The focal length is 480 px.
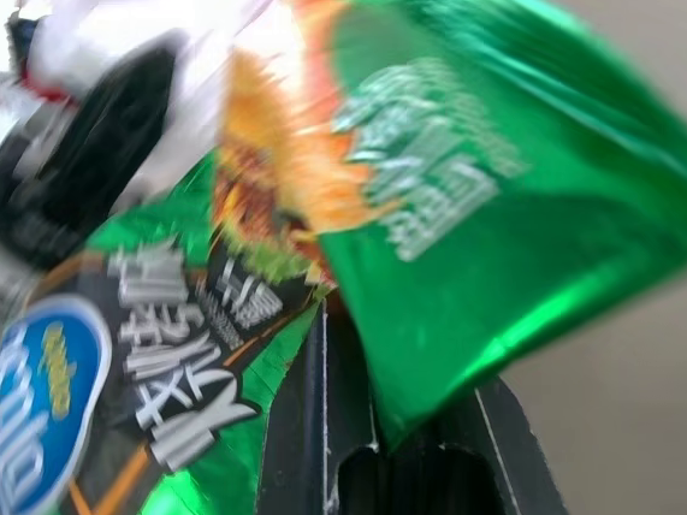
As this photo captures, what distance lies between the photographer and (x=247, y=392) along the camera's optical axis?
9.7 cm

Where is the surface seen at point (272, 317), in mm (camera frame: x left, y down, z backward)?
(16, 13, -106)

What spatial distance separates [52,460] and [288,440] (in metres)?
0.073

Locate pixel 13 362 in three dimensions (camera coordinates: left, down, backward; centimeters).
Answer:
(8.3, 2.6, -11.4)

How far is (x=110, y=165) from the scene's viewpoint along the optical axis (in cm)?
17.4

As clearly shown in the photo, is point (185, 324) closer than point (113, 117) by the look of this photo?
Yes

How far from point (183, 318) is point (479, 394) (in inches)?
2.96

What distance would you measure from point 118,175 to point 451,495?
6.52 inches

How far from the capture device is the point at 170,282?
0.121m

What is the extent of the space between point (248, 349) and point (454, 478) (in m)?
0.056

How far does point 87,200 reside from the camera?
17.8cm

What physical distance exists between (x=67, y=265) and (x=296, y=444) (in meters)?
0.103

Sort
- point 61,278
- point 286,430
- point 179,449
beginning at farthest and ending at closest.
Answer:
point 61,278
point 179,449
point 286,430

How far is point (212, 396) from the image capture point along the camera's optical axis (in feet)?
0.323

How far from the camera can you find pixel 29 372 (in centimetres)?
11.2

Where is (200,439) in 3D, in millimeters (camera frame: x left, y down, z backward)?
(28, 36, -93)

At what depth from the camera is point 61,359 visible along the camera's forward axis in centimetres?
11.2

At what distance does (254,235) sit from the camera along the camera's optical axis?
115 millimetres

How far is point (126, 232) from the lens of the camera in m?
0.132

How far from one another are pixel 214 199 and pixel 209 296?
28 millimetres

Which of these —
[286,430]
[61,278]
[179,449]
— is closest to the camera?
[286,430]

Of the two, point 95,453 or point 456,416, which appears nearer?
point 456,416

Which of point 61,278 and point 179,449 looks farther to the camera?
point 61,278
